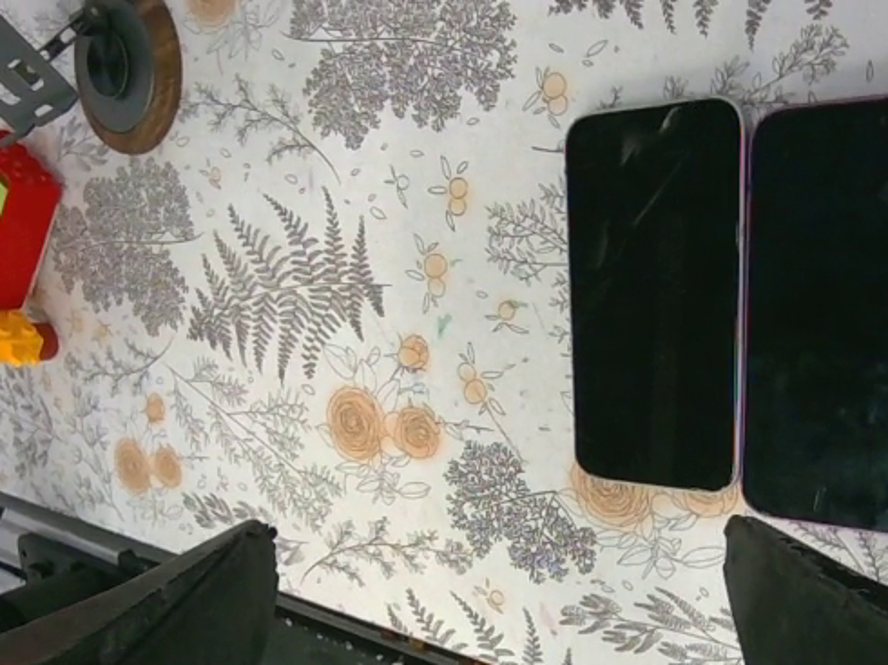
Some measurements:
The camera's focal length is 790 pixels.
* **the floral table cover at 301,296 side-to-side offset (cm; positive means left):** 11
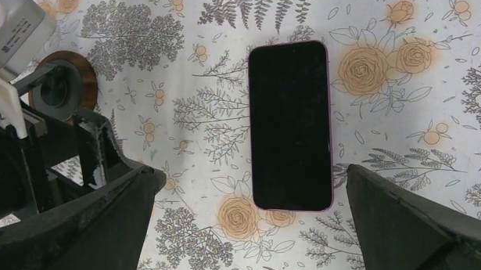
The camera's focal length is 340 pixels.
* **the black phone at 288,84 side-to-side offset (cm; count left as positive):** -3
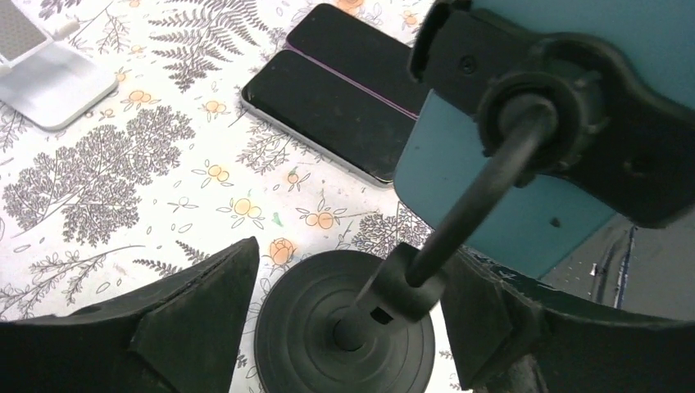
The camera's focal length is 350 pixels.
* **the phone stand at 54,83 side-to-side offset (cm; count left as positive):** 22
